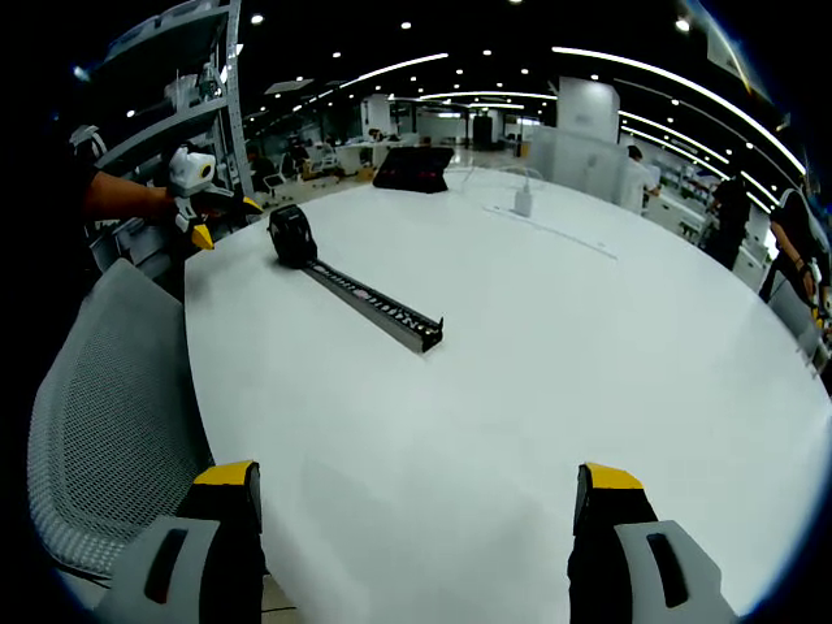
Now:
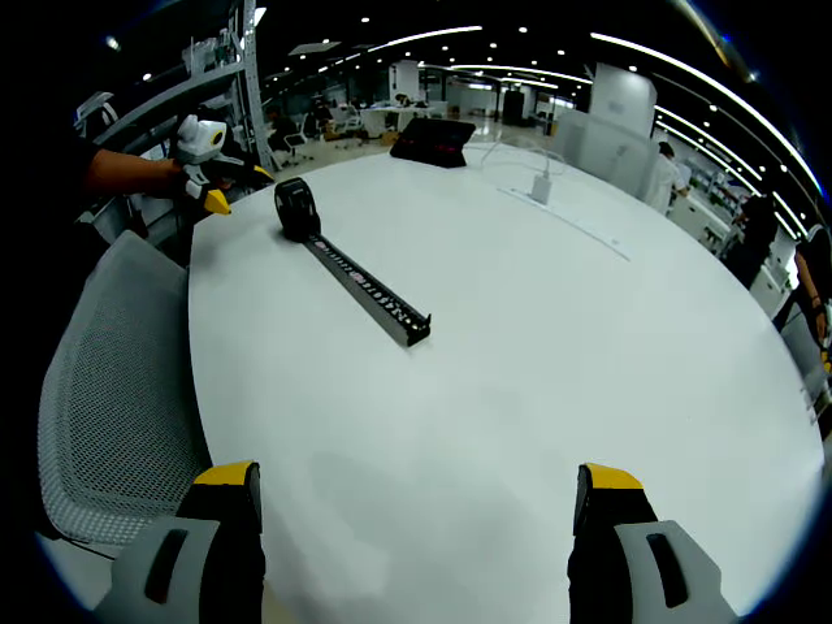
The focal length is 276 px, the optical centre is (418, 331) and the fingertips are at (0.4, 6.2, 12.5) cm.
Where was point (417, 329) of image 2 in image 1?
[430, 334]
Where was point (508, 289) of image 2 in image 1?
[509, 294]
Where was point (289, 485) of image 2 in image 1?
[291, 492]
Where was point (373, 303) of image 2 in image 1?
[381, 315]
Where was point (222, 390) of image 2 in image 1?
[227, 405]
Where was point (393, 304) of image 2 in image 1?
[402, 314]
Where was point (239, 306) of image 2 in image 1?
[241, 328]
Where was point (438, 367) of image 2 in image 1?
[455, 368]
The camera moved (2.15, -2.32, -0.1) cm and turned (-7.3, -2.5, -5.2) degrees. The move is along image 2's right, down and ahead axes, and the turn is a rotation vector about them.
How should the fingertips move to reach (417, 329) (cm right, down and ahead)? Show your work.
In image 1: (430, 334)
Lens distortion: small
Corrected for the turn = (430, 334) rotated by (7.3, 2.5, 5.2) degrees = (443, 300)
Disparity in y = 300 - 329 = -29 px
Pixels from centre = 300 - 331 = -31 px
Depth = (focal length * move down - pixels from centre * move ahead) / disparity = (276 * (-2.32) - (-31) * (-0.1)) / (-29) = (-640.32 - 3.1) / (-29) = -643.42 / (-29) = 22.2 cm
Right of the camera = (x - centre x) * depth / focal length = (417 - 418) * 22.2 / 276 = -0.1 cm
Down from the camera = (y - centre y) * depth / focal length = (329 - 331) * 22.2 / 276 = -0.2 cm
From the fingertips = (right, down, depth) - fingertips = (-0.1, -0.2, 22.2) - (0.4, 6.2, 12.5) = (-0.5, -6.4, 9.7) cm
Between the fingers? no
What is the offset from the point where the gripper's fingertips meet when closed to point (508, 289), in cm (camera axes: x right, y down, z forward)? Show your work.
In image 1: (509, 294)
Lens distortion: small
Corrected for the turn = (509, 294) rotated by (7.3, 2.5, 5.2) degrees = (530, 266)
Disparity in y = 266 - 289 = -23 px
Pixels from centre = 266 - 331 = -65 px
Depth = (focal length * move down - pixels from centre * move ahead) / disparity = (276 * (-2.32) - (-65) * (-0.1)) / (-23) = (-640.32 - 6.5) / (-23) = -646.82 / (-23) = 28.1 cm
Right of the camera ~ 9.6 cm
Down from the camera ~ -4.6 cm
From the fingertips = (right, down, depth) - fingertips = (9.6, -4.6, 28.1) - (0.4, 6.2, 12.5) = (9.2, -10.8, 15.6) cm
Between the fingers? no
